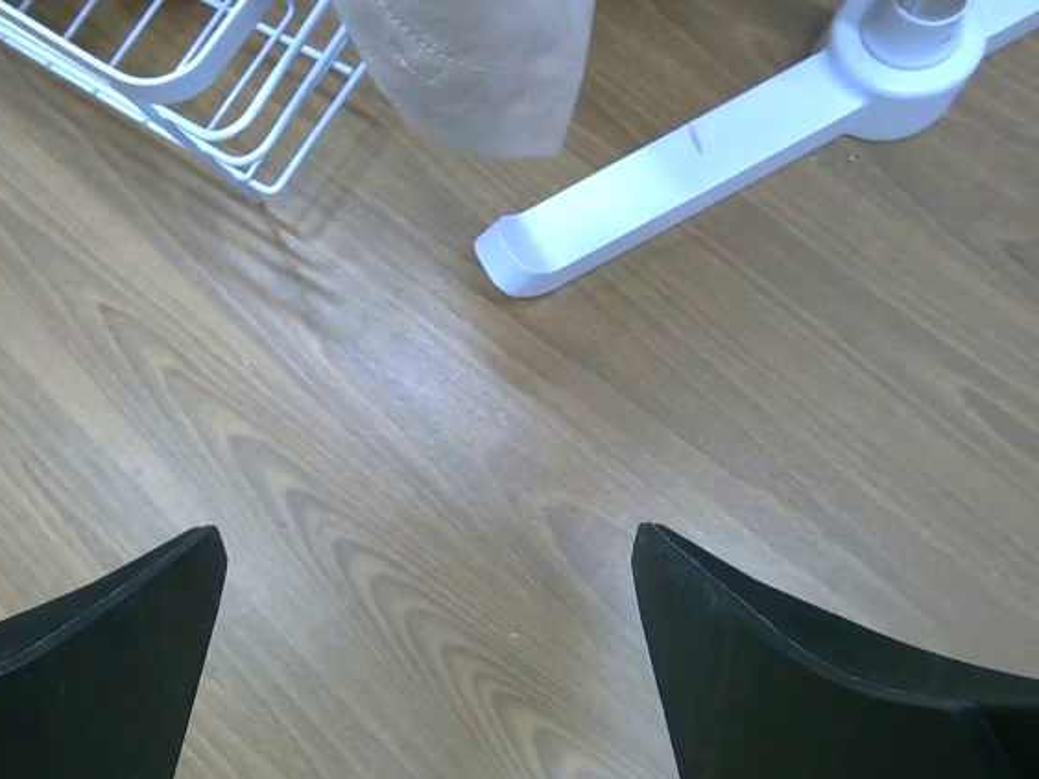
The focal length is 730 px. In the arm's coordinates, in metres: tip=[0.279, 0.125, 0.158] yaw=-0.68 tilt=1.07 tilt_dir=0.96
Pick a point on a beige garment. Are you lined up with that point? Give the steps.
Beige garment: pixel (482, 74)
Going straight down, the gripper lands at: (479, 565)
Offset right in the picture ≈ 0.014 m
Offset up in the picture ≈ 0.100 m
Picture right, in the arm's axes = (cos(yaw), sin(yaw)) = (cos(-0.68), sin(-0.68)) = (0.778, -0.629)
Picture up, in the arm's axes = (-sin(yaw), cos(yaw)) = (0.629, 0.778)
Move = offset right · picture right + offset up · picture up = 0.014 · (0.778, -0.629) + 0.100 · (0.629, 0.778) = (0.074, 0.069) m
Goal = tip + move = (0.279, 0.125) + (0.074, 0.069) = (0.353, 0.194) m
Distance to move = √(0.074² + 0.069²) = 0.101 m
Lined up (within 0.02 m)? 0.101 ≥ 0.02, so no
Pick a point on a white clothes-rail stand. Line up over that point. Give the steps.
White clothes-rail stand: pixel (894, 63)
Going straight down, the gripper lands at: (479, 565)
Offset right in the picture ≈ 0.164 m
Offset up in the picture ≈ 0.185 m
Picture right, in the arm's axes = (cos(yaw), sin(yaw)) = (cos(-0.68), sin(-0.68)) = (0.778, -0.629)
Picture up, in the arm's axes = (-sin(yaw), cos(yaw)) = (0.629, 0.778)
Move = offset right · picture right + offset up · picture up = 0.164 · (0.778, -0.629) + 0.185 · (0.629, 0.778) = (0.244, 0.041) m
Goal = tip + move = (0.279, 0.125) + (0.244, 0.041) = (0.523, 0.166) m
Distance to move = √(0.244² + 0.041²) = 0.247 m
Lined up before moving (within 0.02 m)? 0.247 ≥ 0.02, so no
